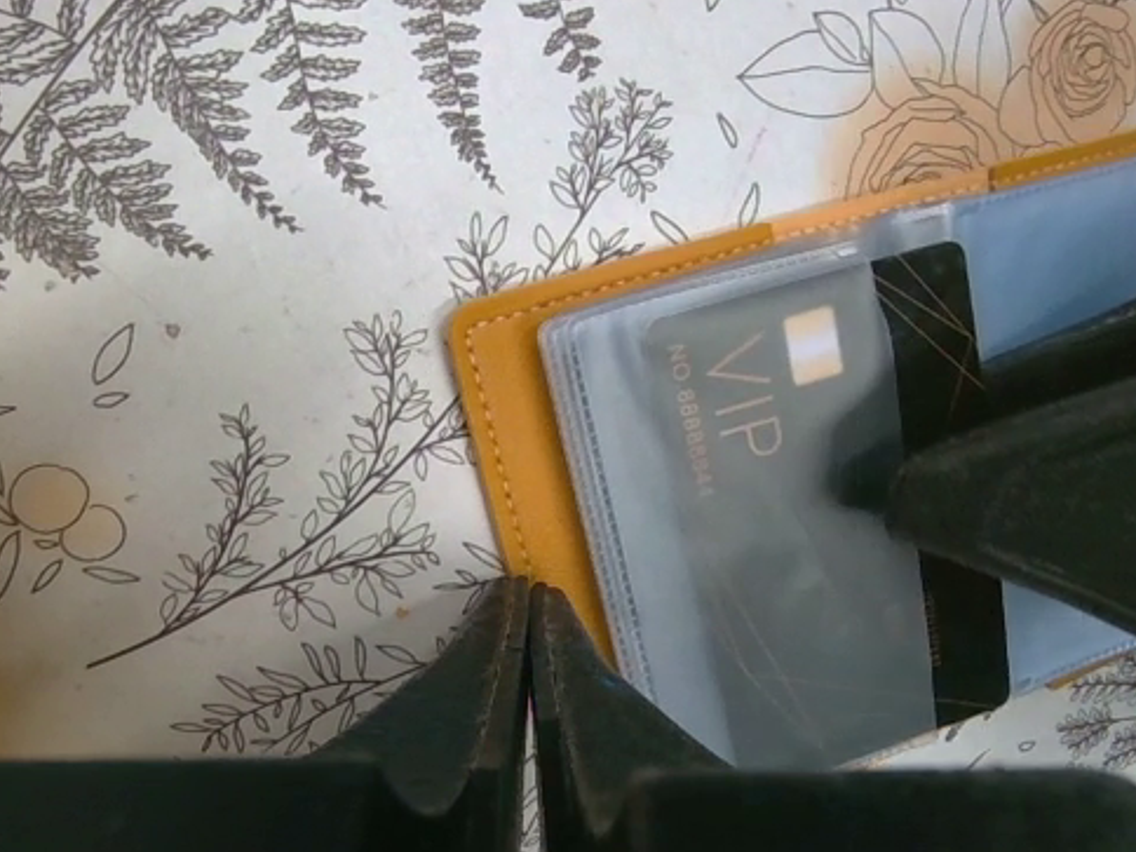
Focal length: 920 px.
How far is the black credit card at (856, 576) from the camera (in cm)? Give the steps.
True span ≈ 8.4 cm
Edge pixels: (799, 282), (890, 745)
Apparent span = √((890 - 799)² + (745 - 282)²) = 472 px
Depth = focal length · true span / apparent span = 920 · 8.4 / 472 = 16.4 cm
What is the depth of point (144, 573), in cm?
13.3
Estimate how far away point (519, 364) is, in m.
0.143
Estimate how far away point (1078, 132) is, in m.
0.172
